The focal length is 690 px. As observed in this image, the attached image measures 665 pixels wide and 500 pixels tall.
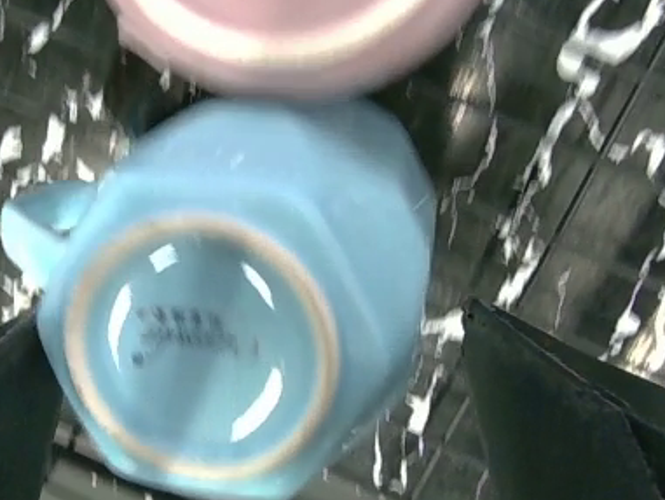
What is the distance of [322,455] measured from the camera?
0.12 meters

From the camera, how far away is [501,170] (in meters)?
0.23

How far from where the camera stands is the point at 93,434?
12.1 cm

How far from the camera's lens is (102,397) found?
115 millimetres

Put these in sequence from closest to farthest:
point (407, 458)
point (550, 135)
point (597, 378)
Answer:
point (597, 378), point (550, 135), point (407, 458)

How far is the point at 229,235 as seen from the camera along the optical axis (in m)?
0.11

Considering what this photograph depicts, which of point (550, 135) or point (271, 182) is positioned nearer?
point (271, 182)

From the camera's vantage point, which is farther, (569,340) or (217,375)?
(569,340)

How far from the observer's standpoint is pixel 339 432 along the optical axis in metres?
0.12

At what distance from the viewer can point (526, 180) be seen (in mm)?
231

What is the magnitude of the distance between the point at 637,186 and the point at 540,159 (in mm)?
32

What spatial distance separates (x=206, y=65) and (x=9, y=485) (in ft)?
0.27

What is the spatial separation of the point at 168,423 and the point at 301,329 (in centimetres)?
2.9

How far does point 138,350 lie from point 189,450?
0.02 meters

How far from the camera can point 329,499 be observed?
275 mm

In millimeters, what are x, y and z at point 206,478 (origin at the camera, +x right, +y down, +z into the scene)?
(-22, 39, 118)

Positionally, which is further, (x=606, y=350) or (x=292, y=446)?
(x=606, y=350)

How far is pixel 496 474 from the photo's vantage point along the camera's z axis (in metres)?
0.13

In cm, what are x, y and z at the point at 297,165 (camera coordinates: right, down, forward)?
(-0.6, -1.5, 11.8)

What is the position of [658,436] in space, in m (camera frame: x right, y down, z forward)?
(0.036, 0.021, 0.080)

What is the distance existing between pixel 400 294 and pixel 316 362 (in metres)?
0.02

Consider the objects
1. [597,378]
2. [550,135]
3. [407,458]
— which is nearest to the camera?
[597,378]

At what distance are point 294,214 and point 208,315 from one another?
0.85 inches
